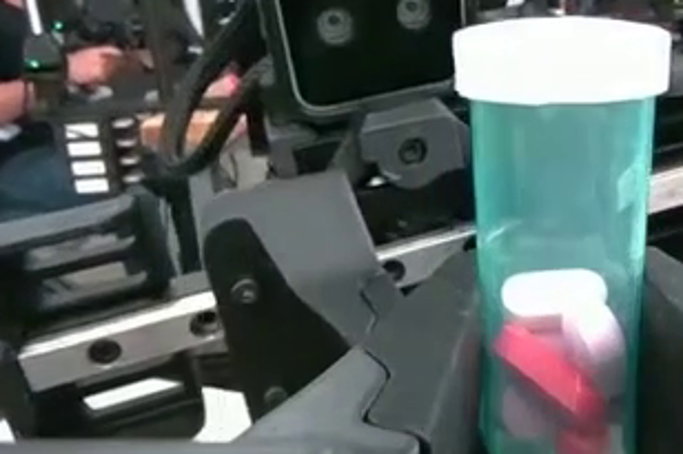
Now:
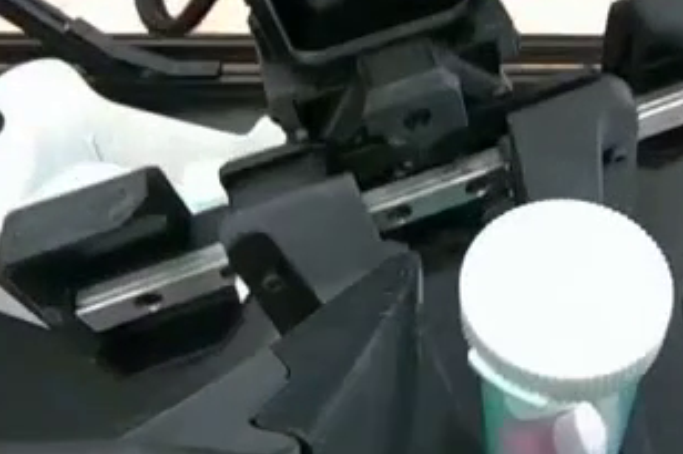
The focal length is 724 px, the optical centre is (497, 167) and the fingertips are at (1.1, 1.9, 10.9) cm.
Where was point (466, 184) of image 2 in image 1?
[464, 242]
